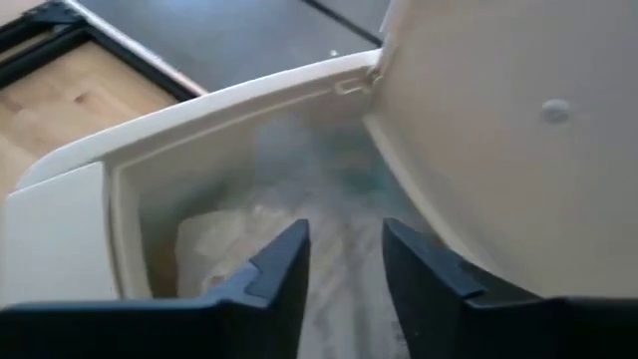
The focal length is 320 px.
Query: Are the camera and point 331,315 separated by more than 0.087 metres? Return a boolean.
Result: true
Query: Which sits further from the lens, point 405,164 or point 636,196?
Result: point 405,164
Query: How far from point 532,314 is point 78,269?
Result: 0.121 metres
